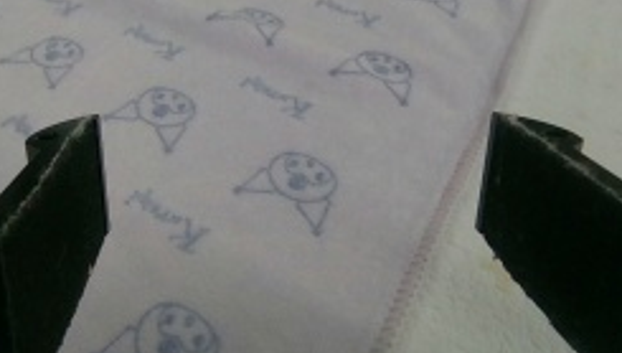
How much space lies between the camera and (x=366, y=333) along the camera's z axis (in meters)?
0.141

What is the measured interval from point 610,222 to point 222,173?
0.369 ft

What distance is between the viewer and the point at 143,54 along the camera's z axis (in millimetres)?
201

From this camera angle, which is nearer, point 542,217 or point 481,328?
point 542,217

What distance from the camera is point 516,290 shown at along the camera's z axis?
0.153 metres

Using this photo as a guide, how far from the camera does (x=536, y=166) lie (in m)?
0.091

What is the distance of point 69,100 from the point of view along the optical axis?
0.600 feet

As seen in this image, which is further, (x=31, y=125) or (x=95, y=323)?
(x=31, y=125)

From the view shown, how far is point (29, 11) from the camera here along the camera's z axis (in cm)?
21.4

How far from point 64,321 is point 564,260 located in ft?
0.241

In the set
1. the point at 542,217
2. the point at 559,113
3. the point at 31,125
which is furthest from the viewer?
the point at 559,113

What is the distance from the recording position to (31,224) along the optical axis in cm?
7.0

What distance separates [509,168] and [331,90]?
0.348 ft

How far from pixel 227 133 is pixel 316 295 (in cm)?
6.2

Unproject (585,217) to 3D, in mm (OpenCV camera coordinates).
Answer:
(37, 5, 82)

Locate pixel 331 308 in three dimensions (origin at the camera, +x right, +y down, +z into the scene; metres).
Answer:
(0.005, 0.033, 0.145)

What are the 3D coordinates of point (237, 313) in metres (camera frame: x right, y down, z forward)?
(-0.019, 0.034, 0.141)

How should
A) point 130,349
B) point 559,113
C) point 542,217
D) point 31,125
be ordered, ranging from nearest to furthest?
point 542,217, point 130,349, point 31,125, point 559,113

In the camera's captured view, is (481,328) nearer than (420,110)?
Yes

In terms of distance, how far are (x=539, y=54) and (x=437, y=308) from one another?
11.9 centimetres

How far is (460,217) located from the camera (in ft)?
0.547

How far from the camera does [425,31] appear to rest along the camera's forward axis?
0.731ft

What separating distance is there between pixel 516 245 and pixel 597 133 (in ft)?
0.383
